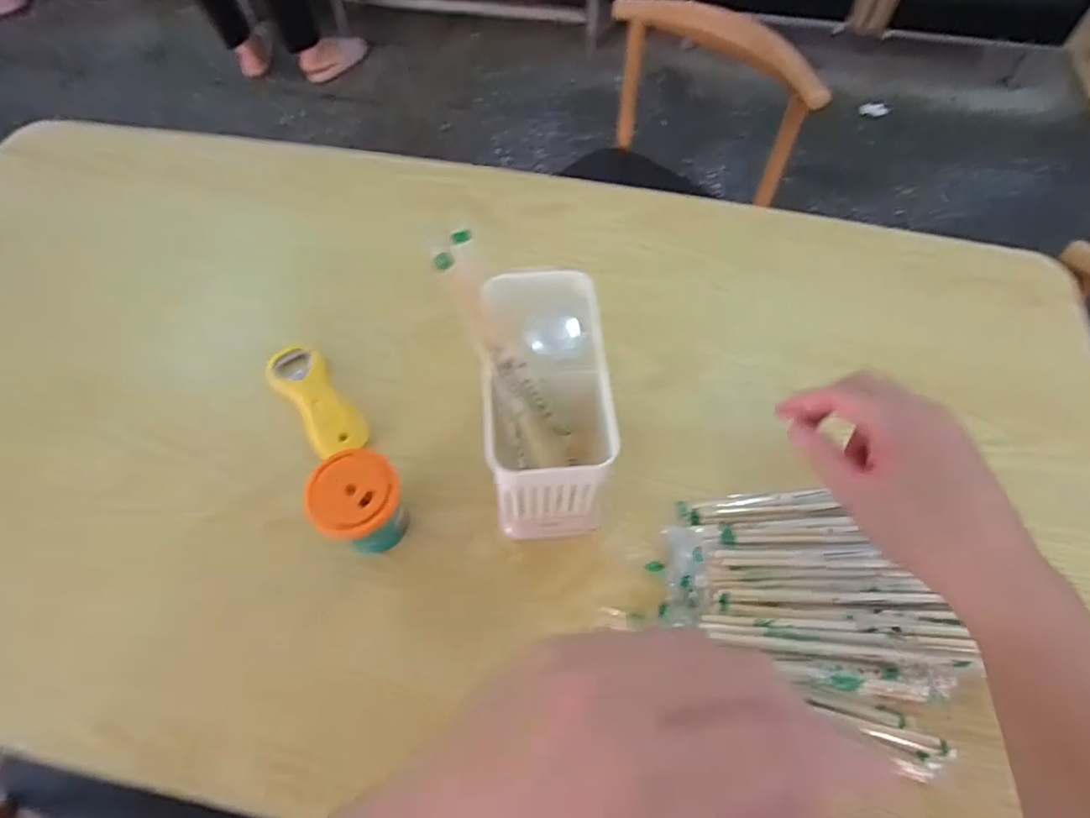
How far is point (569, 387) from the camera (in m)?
0.374
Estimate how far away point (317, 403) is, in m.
0.481
